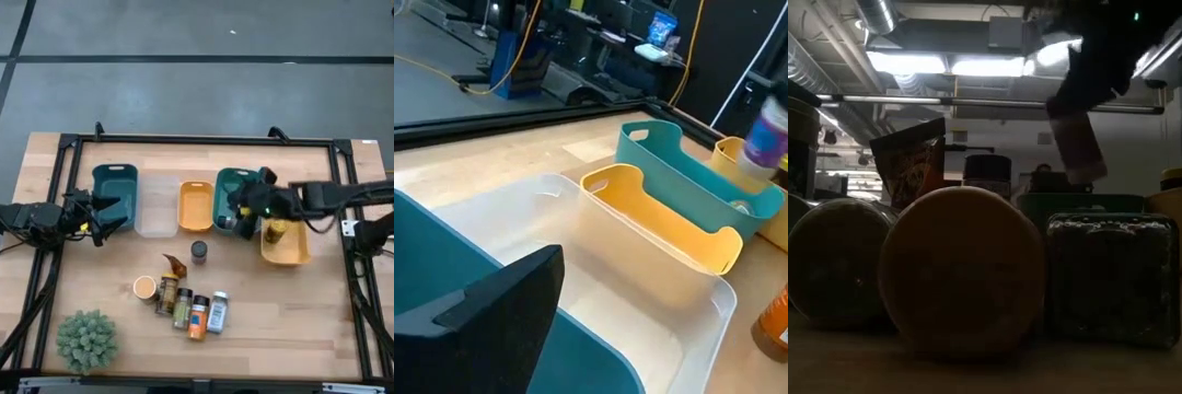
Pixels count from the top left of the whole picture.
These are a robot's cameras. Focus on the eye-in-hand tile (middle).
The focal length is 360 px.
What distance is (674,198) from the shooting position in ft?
1.249

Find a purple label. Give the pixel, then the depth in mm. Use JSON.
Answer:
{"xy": [773, 136], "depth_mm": 331}

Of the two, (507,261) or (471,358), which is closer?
(471,358)

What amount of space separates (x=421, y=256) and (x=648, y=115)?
25.11 inches

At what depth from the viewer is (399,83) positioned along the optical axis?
2513 millimetres

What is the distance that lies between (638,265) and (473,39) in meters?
4.035

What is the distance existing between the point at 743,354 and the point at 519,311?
28.0 centimetres

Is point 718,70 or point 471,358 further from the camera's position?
point 718,70

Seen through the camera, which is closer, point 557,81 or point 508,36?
point 508,36

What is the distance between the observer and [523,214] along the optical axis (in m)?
0.319

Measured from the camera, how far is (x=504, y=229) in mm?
317

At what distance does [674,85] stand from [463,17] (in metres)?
2.581

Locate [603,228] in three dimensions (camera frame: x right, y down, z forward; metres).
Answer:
(0.012, 0.027, 0.308)

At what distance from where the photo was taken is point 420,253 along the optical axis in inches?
8.32

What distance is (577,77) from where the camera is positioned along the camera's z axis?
3562mm

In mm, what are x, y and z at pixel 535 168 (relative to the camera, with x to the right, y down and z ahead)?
(-64, -35, 444)

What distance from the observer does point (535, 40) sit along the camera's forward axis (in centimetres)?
286.3

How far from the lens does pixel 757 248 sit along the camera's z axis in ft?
1.493
